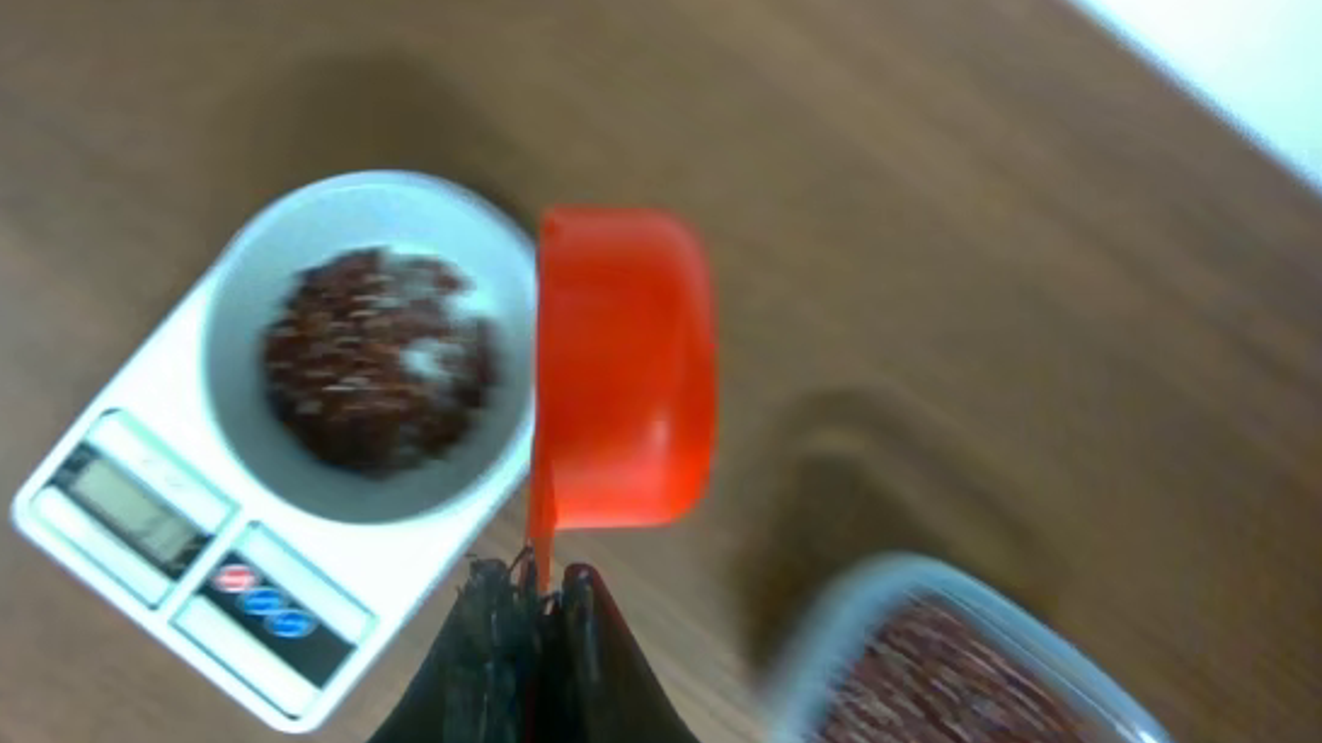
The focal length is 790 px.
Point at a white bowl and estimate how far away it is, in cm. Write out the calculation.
Pixel: (405, 214)
Edge pixels: (370, 173), (370, 521)
Size in the image = 521 - 173 = 348 px
Real size ~ 12.4 cm
Depth = focal length * real size / size in the image = 790 * 12.4 / 348 = 28.1 cm
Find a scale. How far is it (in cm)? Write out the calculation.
Pixel: (272, 557)
Edge pixels: (179, 305), (469, 543)
Size in the image = sqrt((469 - 179)**2 + (543 - 305)**2) = 375 px
Real size ~ 15.6 cm
Depth = focal length * real size / size in the image = 790 * 15.6 / 375 = 32.9 cm
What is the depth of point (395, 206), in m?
0.29
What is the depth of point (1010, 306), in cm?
40.3
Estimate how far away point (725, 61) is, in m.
0.40
